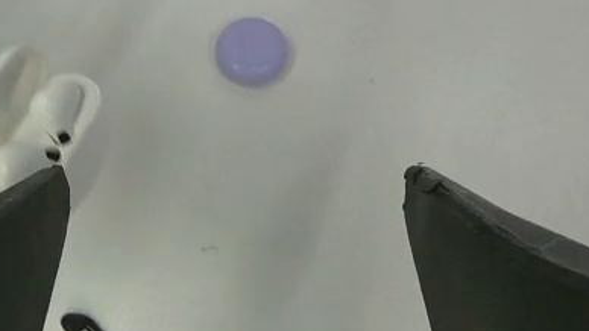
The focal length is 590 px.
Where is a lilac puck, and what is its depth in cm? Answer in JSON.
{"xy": [251, 44], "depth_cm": 40.0}
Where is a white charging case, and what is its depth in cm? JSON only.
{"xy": [18, 123], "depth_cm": 16.9}
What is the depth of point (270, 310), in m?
0.347
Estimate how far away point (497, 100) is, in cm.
39.5
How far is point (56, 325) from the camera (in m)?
0.349
